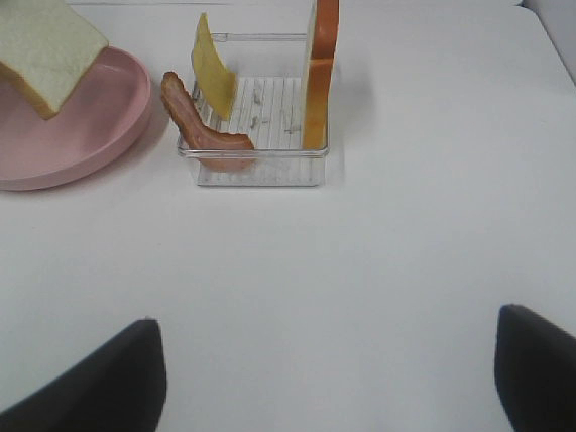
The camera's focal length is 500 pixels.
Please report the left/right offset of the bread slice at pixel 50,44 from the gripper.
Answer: It comes to 23.2 cm to the left.
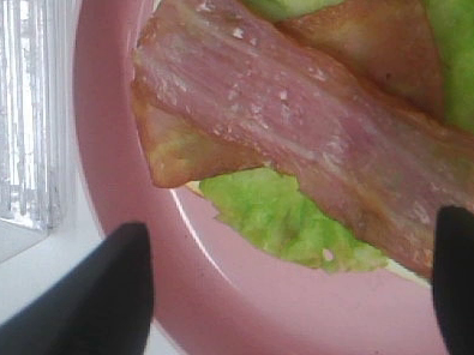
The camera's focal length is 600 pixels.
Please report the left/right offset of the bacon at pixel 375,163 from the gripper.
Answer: It comes to 2.8 cm to the right.
